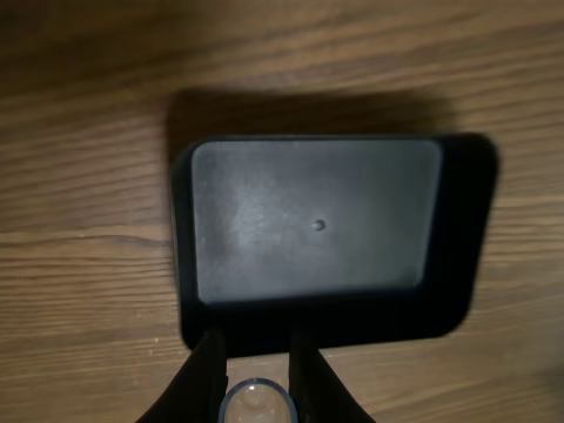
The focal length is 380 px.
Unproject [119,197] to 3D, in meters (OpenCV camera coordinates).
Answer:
(-0.097, -0.008, 0.221)

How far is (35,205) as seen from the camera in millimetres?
211

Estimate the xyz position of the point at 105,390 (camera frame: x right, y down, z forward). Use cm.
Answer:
(-12.5, 12.6, 25.8)

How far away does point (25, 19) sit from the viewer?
183 mm

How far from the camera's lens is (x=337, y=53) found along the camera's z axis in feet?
0.728

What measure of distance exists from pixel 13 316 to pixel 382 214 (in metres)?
0.248

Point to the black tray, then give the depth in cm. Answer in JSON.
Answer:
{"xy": [310, 223], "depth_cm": 25.0}

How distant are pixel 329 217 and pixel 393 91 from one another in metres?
0.087

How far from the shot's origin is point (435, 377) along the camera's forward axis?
32.1 centimetres

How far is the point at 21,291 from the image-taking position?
0.736 ft

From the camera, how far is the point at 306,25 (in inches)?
8.41

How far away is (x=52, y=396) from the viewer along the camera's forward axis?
0.250m

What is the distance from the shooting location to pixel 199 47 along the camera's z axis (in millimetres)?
205

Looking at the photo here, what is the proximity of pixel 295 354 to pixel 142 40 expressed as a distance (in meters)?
0.184

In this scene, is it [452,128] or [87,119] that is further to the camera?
[452,128]

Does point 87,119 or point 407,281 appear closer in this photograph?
point 87,119

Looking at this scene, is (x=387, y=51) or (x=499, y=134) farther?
(x=499, y=134)

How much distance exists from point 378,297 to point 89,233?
0.652ft
